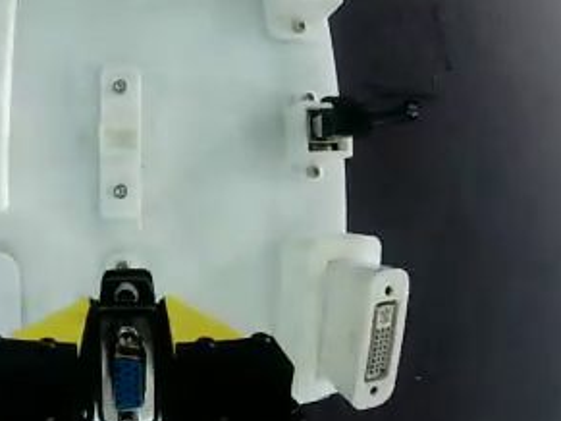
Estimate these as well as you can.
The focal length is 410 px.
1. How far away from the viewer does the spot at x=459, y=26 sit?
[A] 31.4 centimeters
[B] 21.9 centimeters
[B]
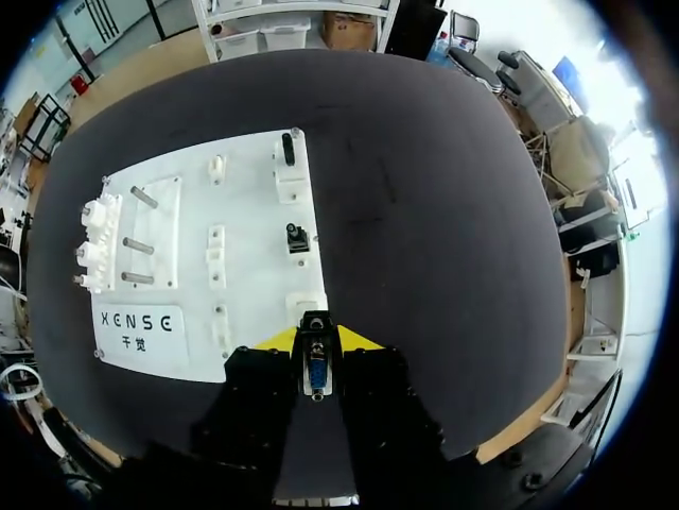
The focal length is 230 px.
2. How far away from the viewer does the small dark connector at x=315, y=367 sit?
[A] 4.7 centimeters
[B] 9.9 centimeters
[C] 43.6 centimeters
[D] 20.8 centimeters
[B]
